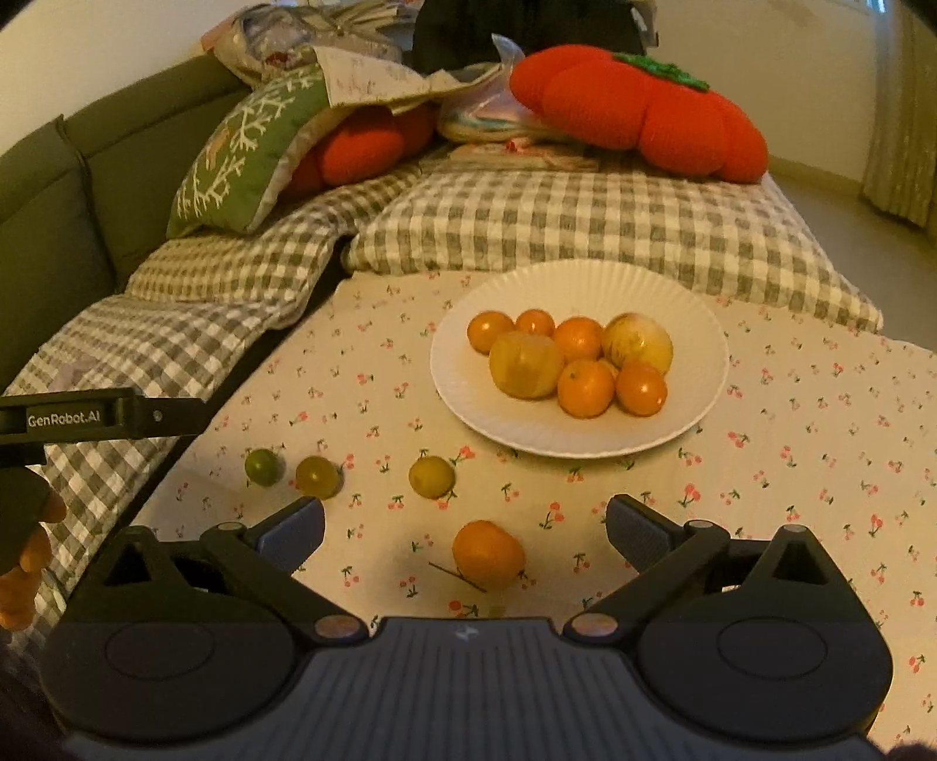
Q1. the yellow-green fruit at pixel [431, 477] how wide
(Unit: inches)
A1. Around 1.2in, I'd say.

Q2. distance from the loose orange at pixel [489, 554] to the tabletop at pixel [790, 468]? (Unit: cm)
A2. It's about 21.5cm.

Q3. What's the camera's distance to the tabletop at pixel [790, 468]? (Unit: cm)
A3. 23.6cm from the camera.

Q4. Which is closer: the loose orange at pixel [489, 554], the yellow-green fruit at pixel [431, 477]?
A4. The nearer one is the loose orange.

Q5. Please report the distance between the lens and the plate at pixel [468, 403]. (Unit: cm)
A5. 27.8cm or so.

